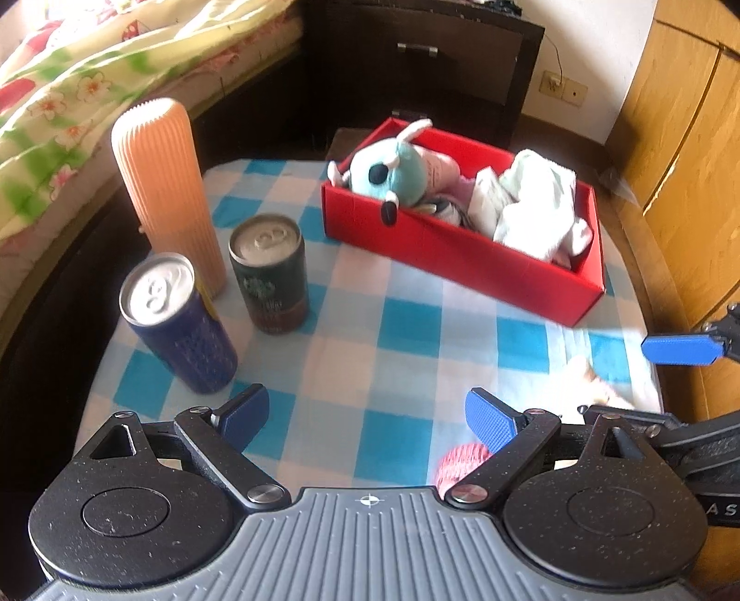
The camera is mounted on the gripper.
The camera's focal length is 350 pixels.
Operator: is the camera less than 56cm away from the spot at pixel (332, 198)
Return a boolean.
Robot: true
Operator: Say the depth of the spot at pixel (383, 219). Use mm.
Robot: 267
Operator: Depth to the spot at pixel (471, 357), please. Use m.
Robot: 0.300
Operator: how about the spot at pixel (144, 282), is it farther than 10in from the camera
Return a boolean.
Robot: false
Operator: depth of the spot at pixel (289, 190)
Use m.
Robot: 0.413
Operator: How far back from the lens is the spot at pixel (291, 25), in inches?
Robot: 22.4
